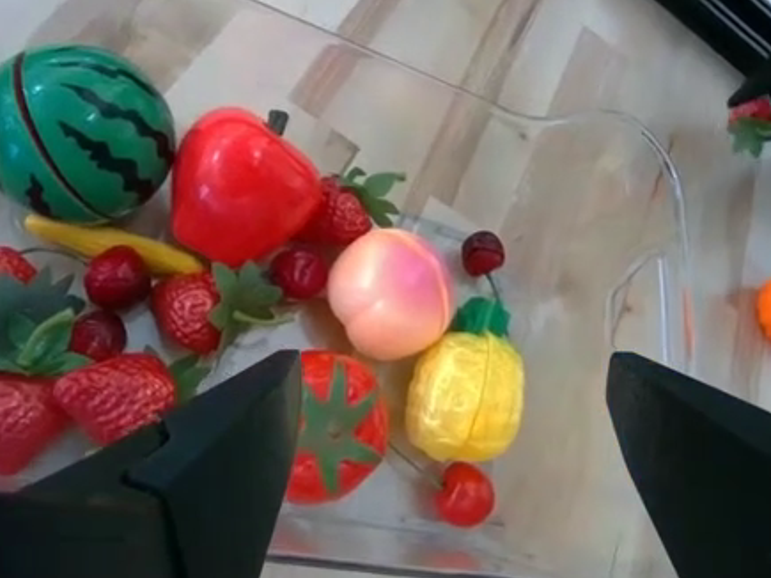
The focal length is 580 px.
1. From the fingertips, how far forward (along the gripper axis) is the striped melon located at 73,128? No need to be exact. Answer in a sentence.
Measured along the approach axis, the fingertips are short of the striped melon located at 73,128 by 9 centimeters.
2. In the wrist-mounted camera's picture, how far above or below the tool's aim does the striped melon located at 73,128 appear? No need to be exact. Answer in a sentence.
The gripper-frame vertical offset from the gripper line to the striped melon located at 73,128 comes out to 4 centimeters up.
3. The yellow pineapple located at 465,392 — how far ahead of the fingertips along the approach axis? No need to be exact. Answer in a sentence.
Along where the gripper points, the separation between its tips and the yellow pineapple located at 465,392 is 10 centimeters.
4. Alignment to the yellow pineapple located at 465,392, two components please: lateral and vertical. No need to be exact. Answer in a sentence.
To line the gripper up with the yellow pineapple located at 465,392, it should move 1 centimeter right and 7 centimeters down.
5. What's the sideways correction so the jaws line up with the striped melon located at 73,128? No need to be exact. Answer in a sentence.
The arm's lateral step to align the jaws with the striped melon located at 73,128 is 12 centimeters left.
